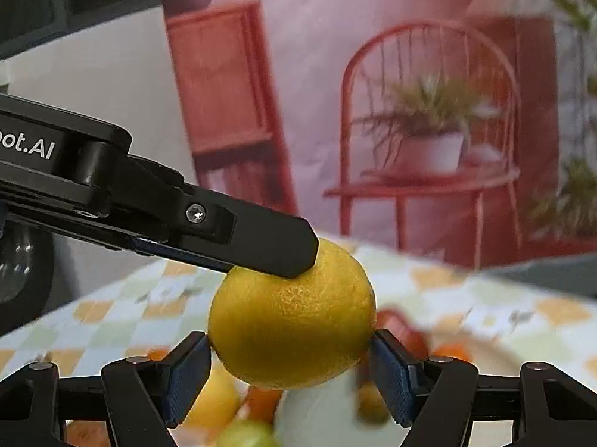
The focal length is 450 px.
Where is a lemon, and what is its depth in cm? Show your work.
Location: (279, 334)
Endpoints: (213, 346), (374, 294)
Size in pixels = √((374 − 213)² + (346 − 294)²) = 169 px
Real size ≈ 5.2 cm
Depth = focal length × real size ÷ size in pixels = 450 × 5.2 ÷ 169 = 13.8 cm
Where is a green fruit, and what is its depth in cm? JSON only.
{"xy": [245, 439], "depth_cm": 27.5}
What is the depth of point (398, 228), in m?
1.003
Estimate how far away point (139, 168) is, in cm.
9.5
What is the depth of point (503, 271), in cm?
103.4
